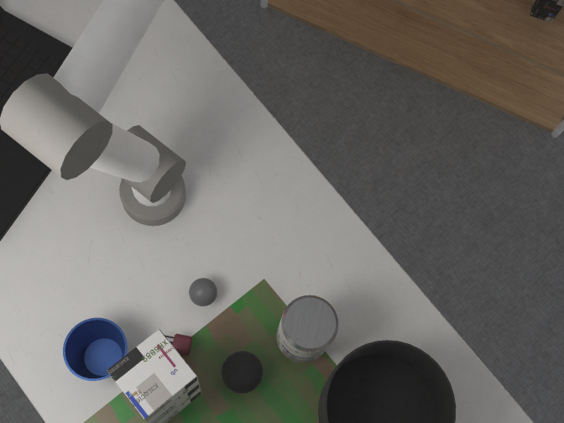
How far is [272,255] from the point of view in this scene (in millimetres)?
1164

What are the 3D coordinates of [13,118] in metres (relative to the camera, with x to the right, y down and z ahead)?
(-0.249, -0.086, 0.750)

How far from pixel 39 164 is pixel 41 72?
14.8 cm

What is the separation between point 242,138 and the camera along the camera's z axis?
121.9 cm

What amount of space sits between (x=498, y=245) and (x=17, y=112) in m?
1.527

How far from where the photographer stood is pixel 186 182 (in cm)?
119.1

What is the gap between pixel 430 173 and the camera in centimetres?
208.5

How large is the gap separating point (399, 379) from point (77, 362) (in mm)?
440

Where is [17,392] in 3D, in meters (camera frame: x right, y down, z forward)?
(-0.604, 0.413, 1.842)

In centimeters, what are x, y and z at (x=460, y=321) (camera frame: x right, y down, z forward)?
(44.1, 27.3, 196.4)

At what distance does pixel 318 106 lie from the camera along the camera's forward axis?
6.969 feet

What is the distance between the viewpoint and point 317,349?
1.017 metres

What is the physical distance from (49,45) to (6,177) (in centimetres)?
22.1

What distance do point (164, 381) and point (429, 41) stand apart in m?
1.541

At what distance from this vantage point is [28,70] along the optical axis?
1216 mm

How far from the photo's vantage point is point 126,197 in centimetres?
114.0

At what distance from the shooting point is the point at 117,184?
118.3 centimetres
